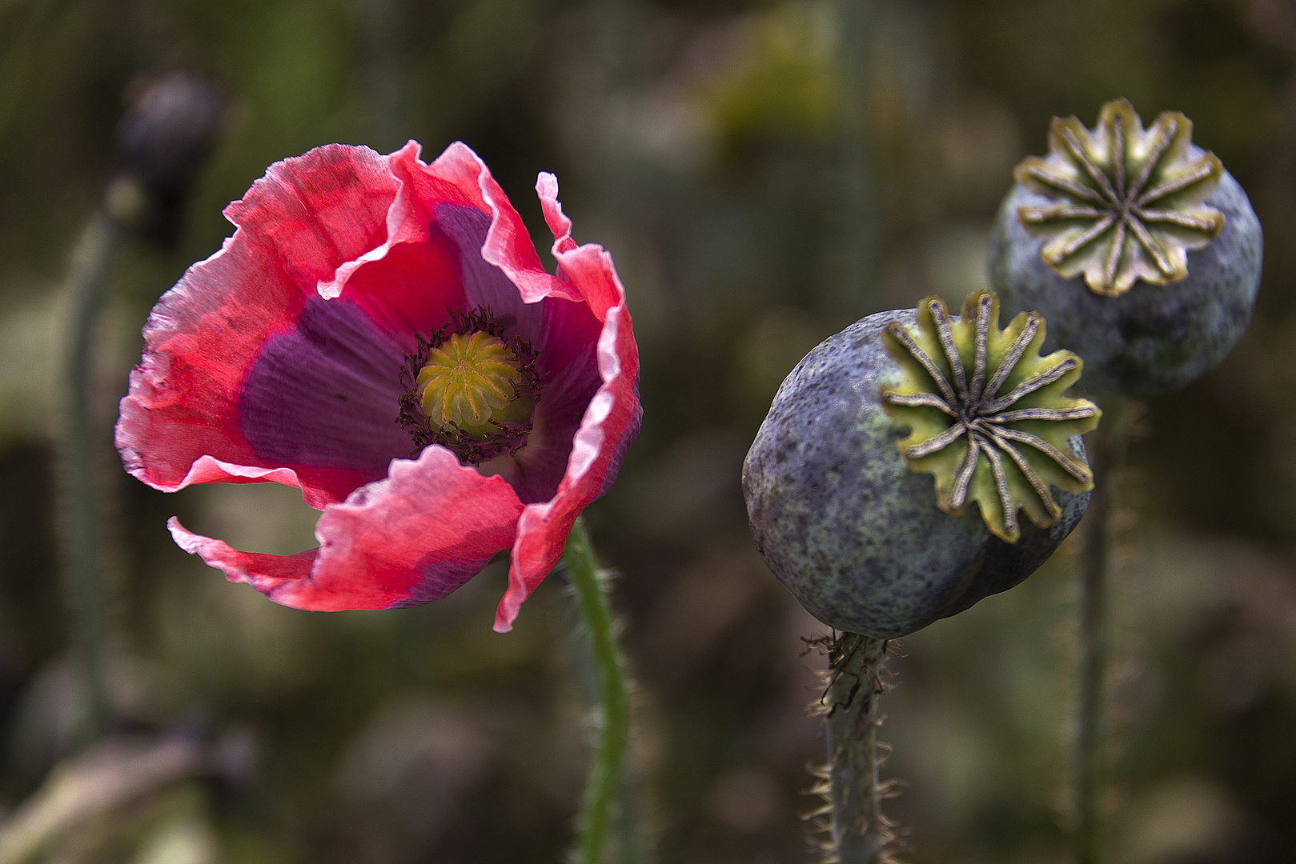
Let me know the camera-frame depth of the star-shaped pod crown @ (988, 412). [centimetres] 21.8 centimetres
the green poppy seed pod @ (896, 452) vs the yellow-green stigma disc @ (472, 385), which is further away the yellow-green stigma disc
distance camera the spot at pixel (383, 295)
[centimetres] 28.3 centimetres
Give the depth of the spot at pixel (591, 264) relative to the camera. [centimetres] 23.2 centimetres
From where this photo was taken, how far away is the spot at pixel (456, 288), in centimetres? 28.4 centimetres
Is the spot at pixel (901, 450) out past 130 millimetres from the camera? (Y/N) Y
